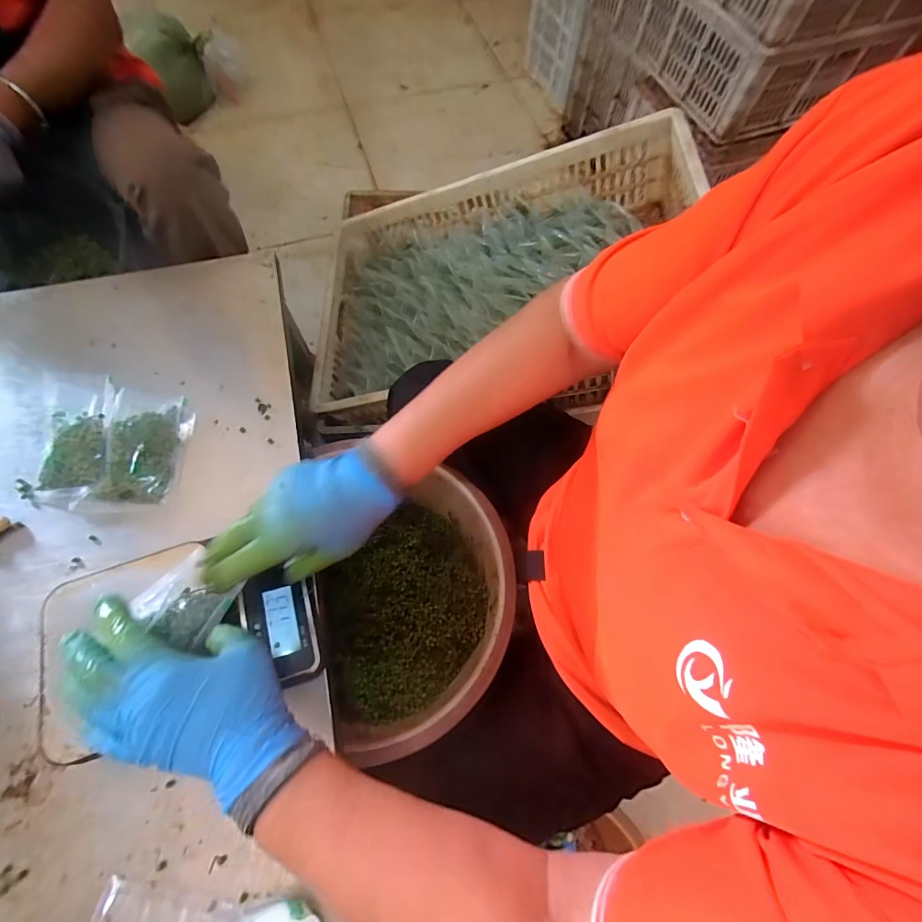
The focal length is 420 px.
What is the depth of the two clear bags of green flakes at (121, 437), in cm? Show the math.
Edge pixels: (47, 429), (193, 429)
Physical size ≈ 16.3 cm
Size in the image = 193 - 47 = 146 px
Depth = focal length * physical size / size in the image = 420 * 16.3 / 146 = 46.9 cm
